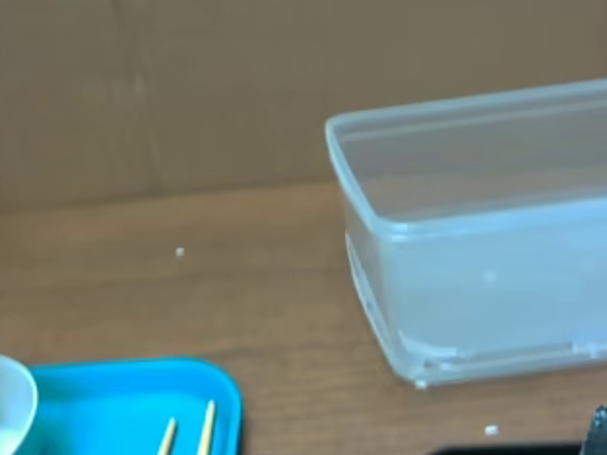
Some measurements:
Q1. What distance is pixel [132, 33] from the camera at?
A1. 56.1 cm

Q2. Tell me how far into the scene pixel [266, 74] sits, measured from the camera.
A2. 58.2 cm

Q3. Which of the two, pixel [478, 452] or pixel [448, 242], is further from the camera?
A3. Pixel [448, 242]

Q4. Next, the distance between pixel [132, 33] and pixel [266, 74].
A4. 12.7 cm

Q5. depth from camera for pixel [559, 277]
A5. 34.4 cm

